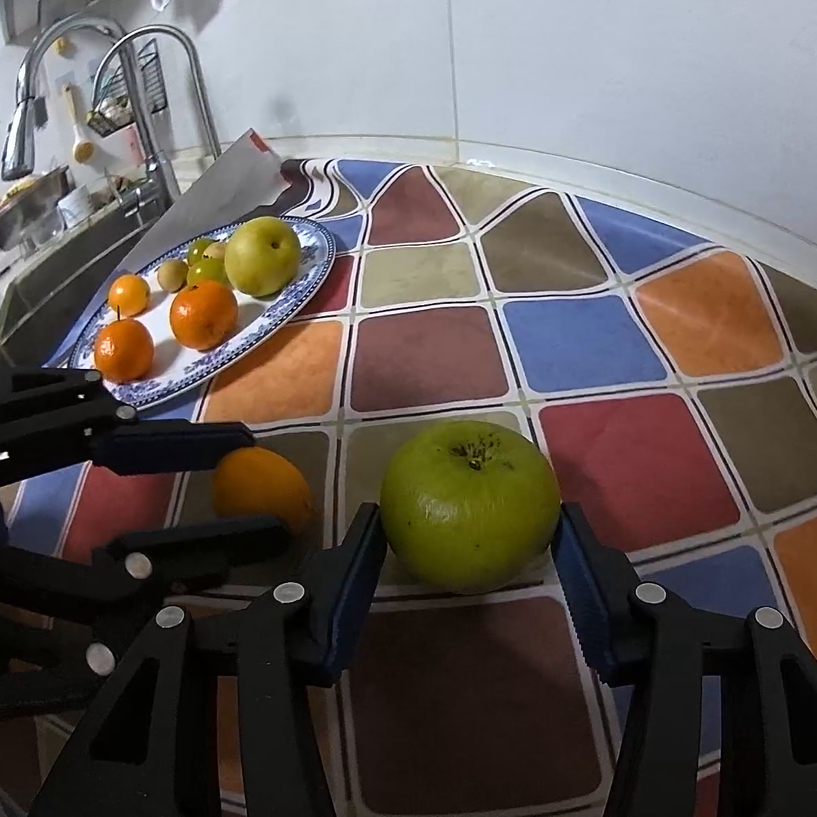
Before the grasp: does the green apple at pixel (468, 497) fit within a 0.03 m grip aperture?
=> No
